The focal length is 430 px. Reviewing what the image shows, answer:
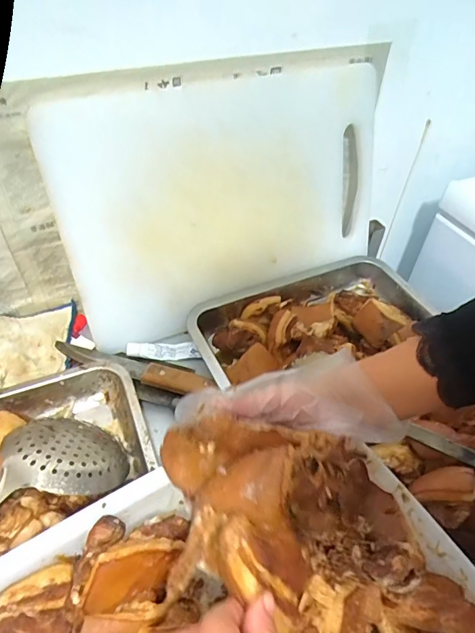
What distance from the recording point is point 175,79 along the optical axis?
1.653ft

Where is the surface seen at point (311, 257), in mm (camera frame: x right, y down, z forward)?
(117, -94, 693)

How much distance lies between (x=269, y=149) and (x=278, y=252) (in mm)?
149

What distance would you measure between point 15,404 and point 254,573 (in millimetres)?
403

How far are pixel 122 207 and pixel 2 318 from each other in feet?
0.77

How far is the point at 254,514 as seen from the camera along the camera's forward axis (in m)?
0.26

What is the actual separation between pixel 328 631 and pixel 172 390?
1.077 ft

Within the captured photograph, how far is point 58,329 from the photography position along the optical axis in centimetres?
62.3

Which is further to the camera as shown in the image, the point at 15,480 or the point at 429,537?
the point at 15,480

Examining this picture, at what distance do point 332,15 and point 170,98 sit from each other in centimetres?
29.0

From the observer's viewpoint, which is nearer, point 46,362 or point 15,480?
point 15,480

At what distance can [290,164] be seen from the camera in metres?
0.63

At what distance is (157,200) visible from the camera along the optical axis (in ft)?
1.86

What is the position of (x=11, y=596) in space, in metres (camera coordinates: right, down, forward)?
(-0.157, 0.196, 0.303)

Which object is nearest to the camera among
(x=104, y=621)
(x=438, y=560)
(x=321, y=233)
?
(x=104, y=621)

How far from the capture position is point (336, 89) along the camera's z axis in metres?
0.59

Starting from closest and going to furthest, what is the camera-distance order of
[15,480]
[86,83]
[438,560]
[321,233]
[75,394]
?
[438,560]
[15,480]
[86,83]
[75,394]
[321,233]

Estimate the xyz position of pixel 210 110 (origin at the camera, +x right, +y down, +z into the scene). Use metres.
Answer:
(-0.034, -0.263, 0.555)

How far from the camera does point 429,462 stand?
1.464 ft

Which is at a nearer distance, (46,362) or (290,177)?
(46,362)

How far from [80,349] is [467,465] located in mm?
495

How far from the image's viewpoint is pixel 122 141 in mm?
514

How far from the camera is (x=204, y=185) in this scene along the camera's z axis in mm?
599
